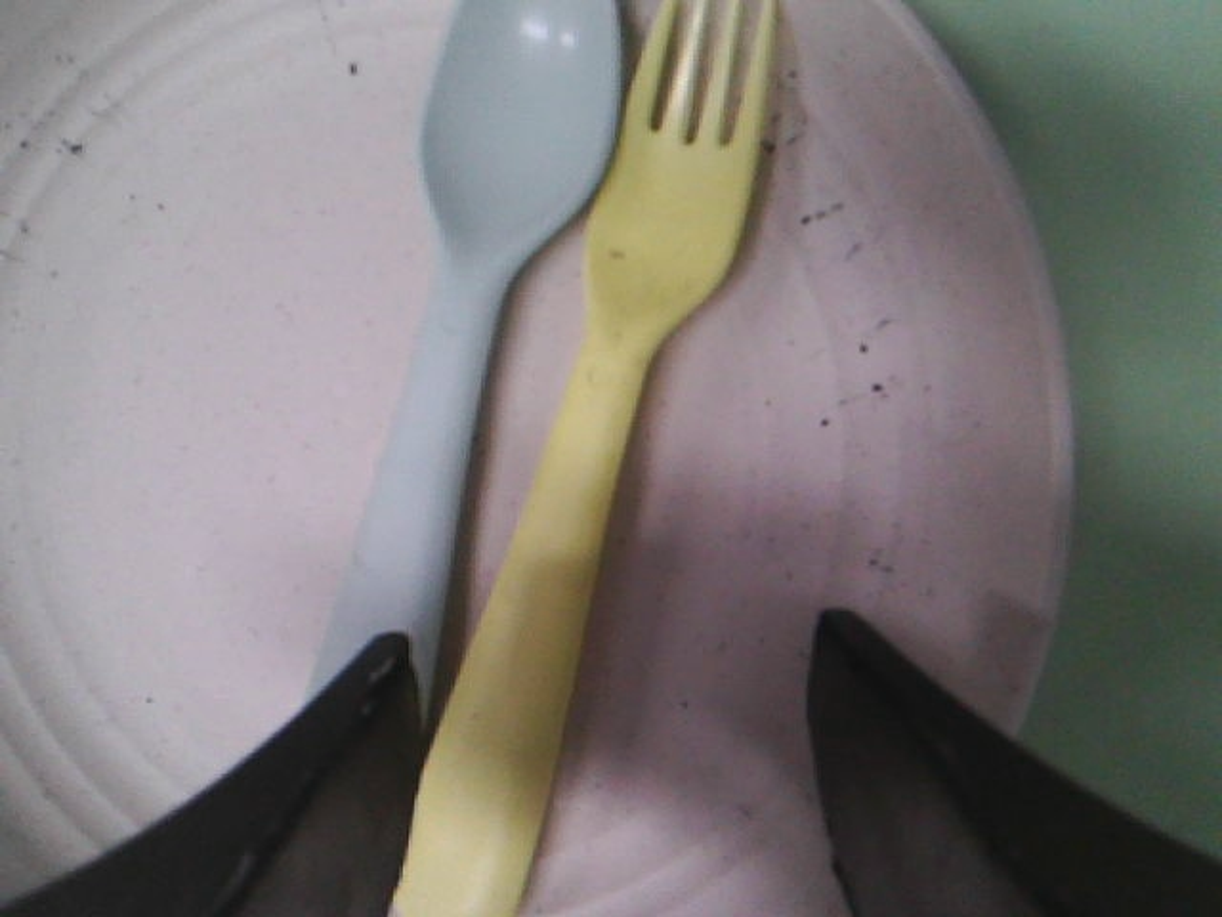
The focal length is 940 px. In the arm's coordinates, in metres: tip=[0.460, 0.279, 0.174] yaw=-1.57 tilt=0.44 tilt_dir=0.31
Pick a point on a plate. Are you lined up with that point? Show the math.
Plate: pixel (850, 444)
Going straight down, the gripper lands at: (660, 643)
Error right in the picture ≈ 0.032 m
Error up in the picture ≈ 0.032 m
Picture right, in the arm's axes = (cos(yaw), sin(yaw)) = (cos(-1.57), sin(-1.57)) = (0.001, -1.000)
Picture up, in the arm's axes = (-sin(yaw), cos(yaw)) = (1.000, 0.001)
Move = error right × picture right + error up × picture up = 0.032 × (0.001, -1.000) + 0.032 × (1.000, 0.001) = (0.032, -0.032) m
Goal = tip + move = (0.460, 0.279) + (0.032, -0.032) = (0.492, 0.247) m
Distance to move = √(0.032² + (-0.032)²) = 0.045 m
Lined up (within 0.02 m)? 0.045 ≥ 0.02, so no
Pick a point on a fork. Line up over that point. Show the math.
Fork: pixel (669, 214)
Going straight down, the gripper lands at: (660, 643)
Error right in the picture ≈ 0.004 m
Error up in the picture ≈ 0.068 m
Picture right, in the arm's axes = (cos(yaw), sin(yaw)) = (cos(-1.57), sin(-1.57)) = (0.001, -1.000)
Picture up, in the arm's axes = (-sin(yaw), cos(yaw)) = (1.000, 0.001)
Move = error right × picture right + error up × picture up = 0.004 × (0.001, -1.000) + 0.068 × (1.000, 0.001) = (0.068, -0.004) m
Goal = tip + move = (0.460, 0.279) + (0.068, -0.004) = (0.528, 0.275) m
Distance to move = √(0.068² + (-0.004)²) = 0.068 m
Lined up to begin with (within 0.02 m)? 0.068 ≥ 0.02, so no
